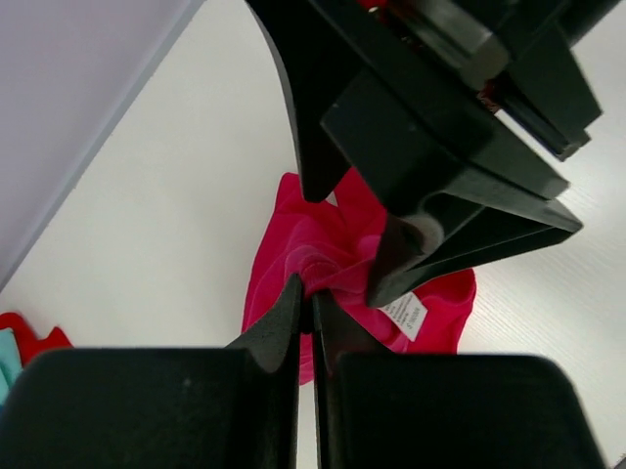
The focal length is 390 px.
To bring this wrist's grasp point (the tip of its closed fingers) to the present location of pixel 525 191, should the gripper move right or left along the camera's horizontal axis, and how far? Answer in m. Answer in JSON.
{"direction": "right", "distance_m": 0.055}

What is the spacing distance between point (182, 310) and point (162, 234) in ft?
0.339

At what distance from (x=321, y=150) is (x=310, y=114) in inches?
0.86

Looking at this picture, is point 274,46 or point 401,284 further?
point 401,284

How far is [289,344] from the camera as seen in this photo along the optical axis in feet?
0.269

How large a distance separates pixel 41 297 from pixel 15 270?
0.071 meters

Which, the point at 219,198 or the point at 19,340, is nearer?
the point at 219,198

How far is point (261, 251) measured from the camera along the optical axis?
1.488 ft

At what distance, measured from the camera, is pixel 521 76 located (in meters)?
0.081

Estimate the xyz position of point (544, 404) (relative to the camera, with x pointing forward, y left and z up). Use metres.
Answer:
(0.031, -0.019, -0.014)

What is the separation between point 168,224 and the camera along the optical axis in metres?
0.508

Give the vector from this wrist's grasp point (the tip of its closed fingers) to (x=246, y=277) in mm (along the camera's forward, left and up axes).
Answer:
(324, 79, -31)

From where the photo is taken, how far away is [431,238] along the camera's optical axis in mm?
101

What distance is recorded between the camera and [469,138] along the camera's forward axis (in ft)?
0.237

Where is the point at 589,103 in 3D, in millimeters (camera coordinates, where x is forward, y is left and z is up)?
(96, -70, 34)

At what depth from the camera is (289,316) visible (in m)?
0.100

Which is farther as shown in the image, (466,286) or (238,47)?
(238,47)

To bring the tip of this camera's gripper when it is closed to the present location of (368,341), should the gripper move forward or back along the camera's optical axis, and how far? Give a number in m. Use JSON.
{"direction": "back", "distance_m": 0.065}

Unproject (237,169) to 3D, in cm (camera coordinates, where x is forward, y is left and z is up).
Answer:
(48.6, 9.7, 8.5)

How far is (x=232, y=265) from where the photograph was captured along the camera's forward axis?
0.479m

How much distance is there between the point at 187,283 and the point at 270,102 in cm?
25.4

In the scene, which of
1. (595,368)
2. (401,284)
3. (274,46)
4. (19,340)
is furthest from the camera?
(19,340)

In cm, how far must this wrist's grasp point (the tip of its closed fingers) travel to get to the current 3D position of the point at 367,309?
3.1

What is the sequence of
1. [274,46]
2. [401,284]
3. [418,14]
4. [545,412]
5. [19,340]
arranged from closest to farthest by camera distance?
[545,412]
[418,14]
[274,46]
[401,284]
[19,340]

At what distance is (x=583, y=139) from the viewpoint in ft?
0.357

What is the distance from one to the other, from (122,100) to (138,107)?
3.1 cm

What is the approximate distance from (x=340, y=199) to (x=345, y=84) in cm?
29.9
